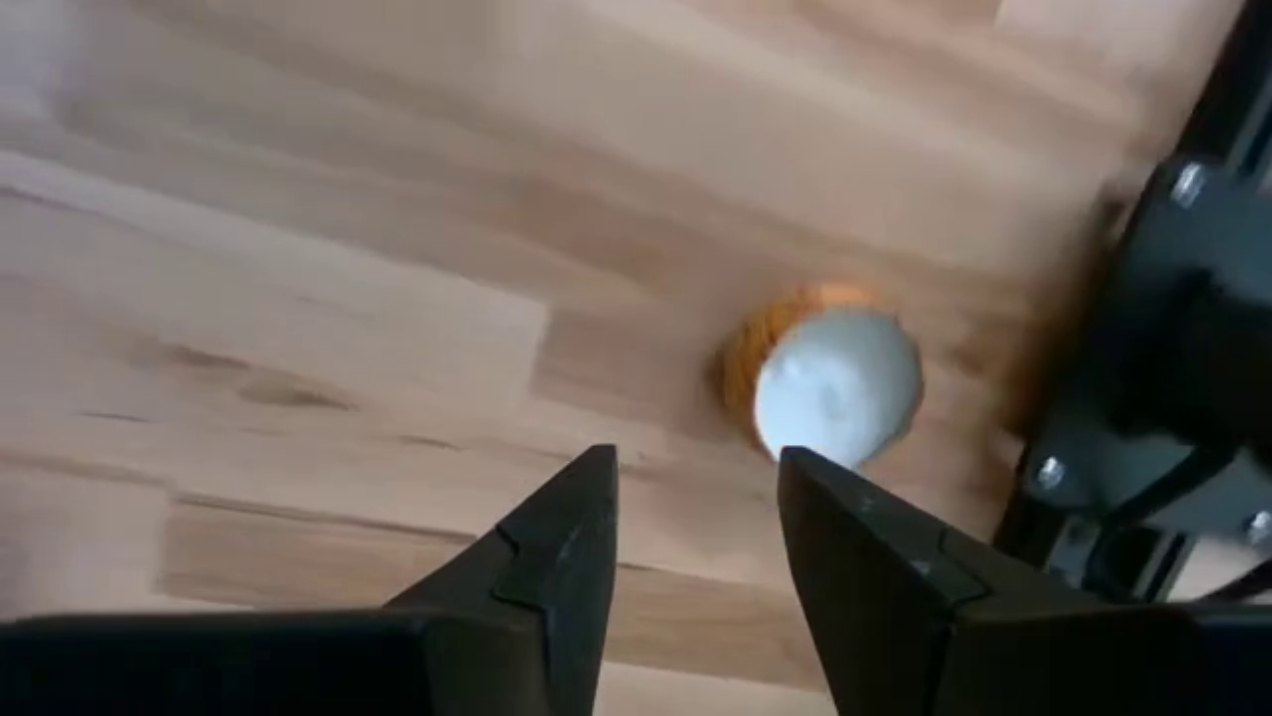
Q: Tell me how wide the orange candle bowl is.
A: 6.1 cm
